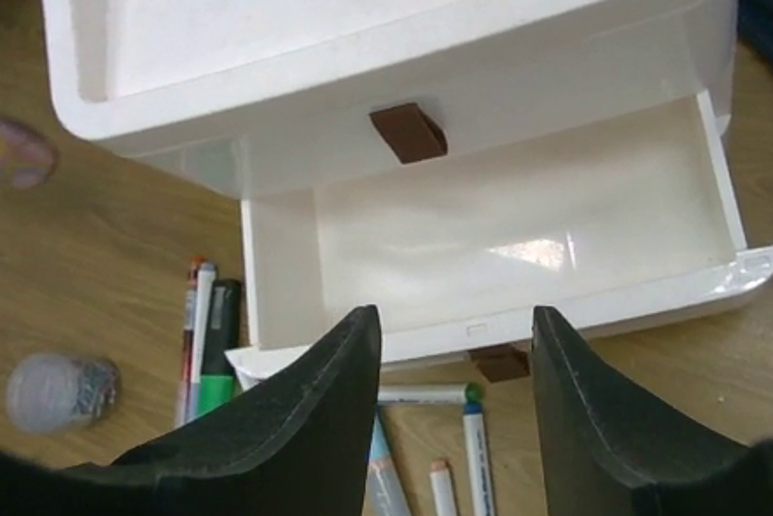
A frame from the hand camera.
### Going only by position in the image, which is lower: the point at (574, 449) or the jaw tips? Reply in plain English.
The point at (574, 449) is lower in the image.

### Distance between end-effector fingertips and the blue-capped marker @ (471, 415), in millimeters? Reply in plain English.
Distance is 313 mm.

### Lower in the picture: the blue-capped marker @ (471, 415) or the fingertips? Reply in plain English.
In the picture, the blue-capped marker @ (471, 415) appears lower than the fingertips.

